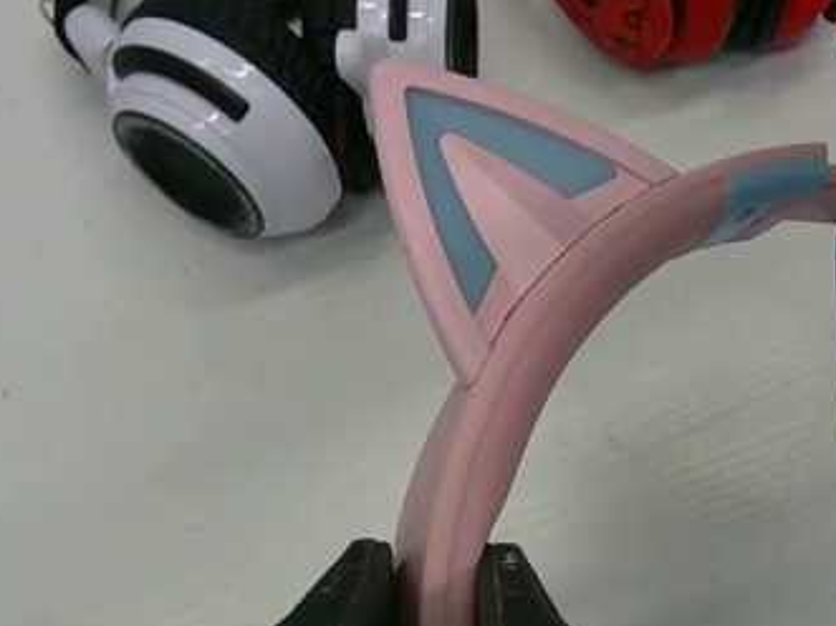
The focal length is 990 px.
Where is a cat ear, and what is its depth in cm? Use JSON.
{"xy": [498, 177], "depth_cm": 15.5}
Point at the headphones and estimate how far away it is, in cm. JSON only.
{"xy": [241, 114], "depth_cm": 33.3}
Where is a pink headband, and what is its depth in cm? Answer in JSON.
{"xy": [531, 215], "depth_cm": 15.5}
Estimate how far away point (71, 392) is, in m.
0.394
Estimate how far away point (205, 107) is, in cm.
33.3
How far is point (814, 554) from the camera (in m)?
0.384
